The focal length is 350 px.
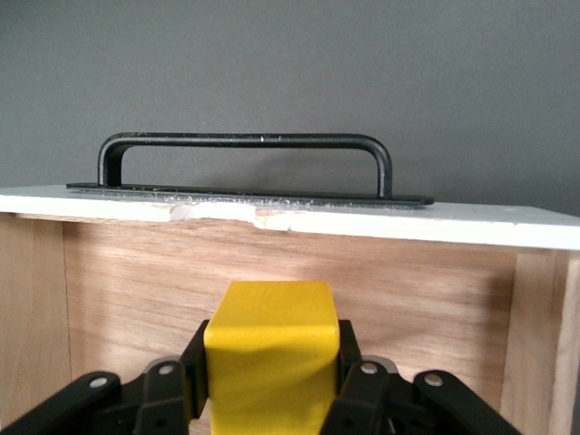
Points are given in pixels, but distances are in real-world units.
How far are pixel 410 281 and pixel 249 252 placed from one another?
0.320ft

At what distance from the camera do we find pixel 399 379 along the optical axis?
11.5 centimetres

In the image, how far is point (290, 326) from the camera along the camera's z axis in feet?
0.424

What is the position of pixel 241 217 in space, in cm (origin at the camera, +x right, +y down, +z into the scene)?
(-2.4, 0.0, 16.5)

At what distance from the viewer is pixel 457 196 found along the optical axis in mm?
300

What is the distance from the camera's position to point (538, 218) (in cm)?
15.2

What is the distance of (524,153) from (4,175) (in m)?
0.512

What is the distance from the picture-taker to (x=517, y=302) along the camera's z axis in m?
0.190

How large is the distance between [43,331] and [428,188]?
311mm

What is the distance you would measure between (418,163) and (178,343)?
237 millimetres

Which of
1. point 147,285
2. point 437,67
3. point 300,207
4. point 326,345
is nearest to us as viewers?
point 326,345

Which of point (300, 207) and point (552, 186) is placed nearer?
point (300, 207)

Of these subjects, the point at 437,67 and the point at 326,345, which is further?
the point at 437,67

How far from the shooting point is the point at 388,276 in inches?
8.12

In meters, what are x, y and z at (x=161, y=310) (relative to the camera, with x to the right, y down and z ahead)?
(-0.088, 0.061, 0.234)

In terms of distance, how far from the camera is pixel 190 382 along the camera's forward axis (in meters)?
0.123

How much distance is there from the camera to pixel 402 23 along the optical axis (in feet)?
0.934
